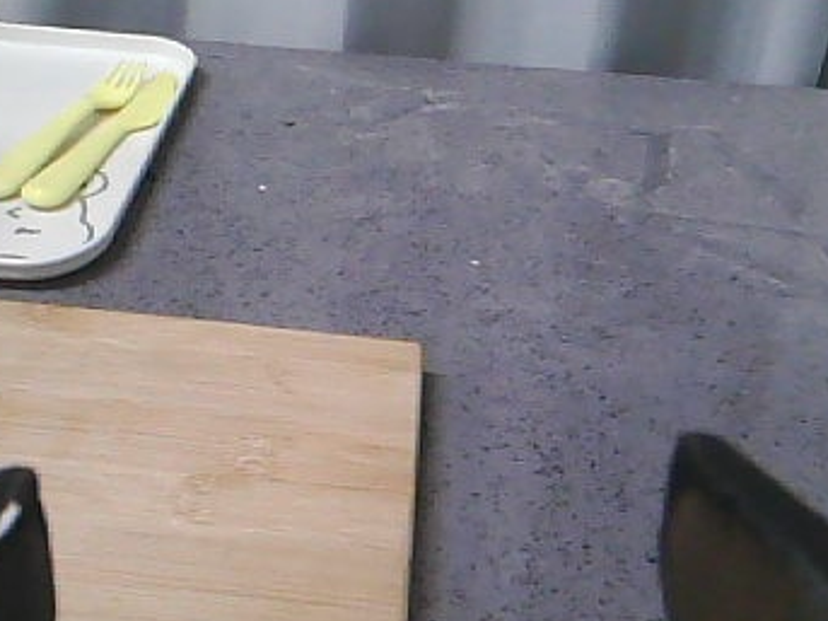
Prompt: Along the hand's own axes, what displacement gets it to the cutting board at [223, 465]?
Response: Go 43 mm left, 140 mm down and 233 mm forward.

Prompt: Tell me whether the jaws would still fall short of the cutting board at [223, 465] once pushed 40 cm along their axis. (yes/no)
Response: No

